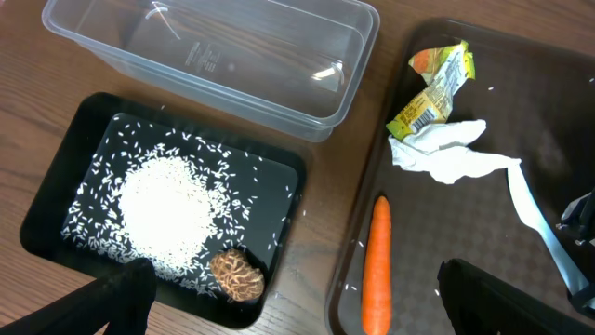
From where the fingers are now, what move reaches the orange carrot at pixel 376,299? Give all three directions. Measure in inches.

I'd say 3.1 inches right, 7.1 inches down and 5.6 inches forward.

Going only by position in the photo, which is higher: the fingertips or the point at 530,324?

In the photo, the fingertips appear higher than the point at 530,324.

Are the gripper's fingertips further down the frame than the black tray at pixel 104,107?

Yes.

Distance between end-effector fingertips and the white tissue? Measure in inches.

I estimate 10.9 inches.

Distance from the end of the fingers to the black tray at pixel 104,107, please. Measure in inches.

14.9 inches, roughly.

